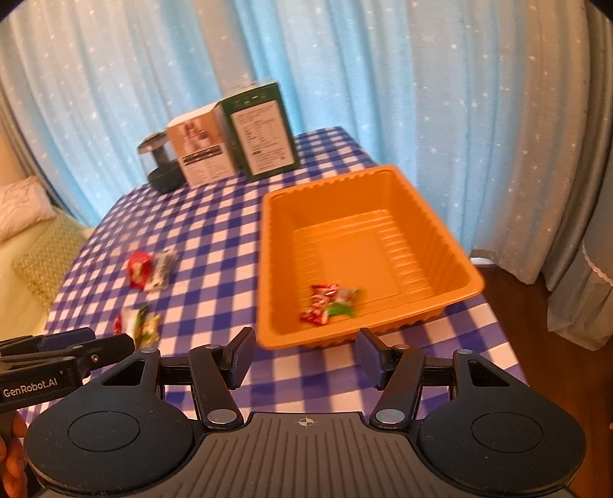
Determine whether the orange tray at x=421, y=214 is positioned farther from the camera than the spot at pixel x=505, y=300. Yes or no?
no

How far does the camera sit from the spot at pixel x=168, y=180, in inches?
about 27.7in

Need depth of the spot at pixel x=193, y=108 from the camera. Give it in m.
about 0.843m

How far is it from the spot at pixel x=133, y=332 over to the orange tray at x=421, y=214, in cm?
about 42.2cm

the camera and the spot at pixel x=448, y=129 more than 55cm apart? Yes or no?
yes

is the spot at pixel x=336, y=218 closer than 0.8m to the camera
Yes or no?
yes

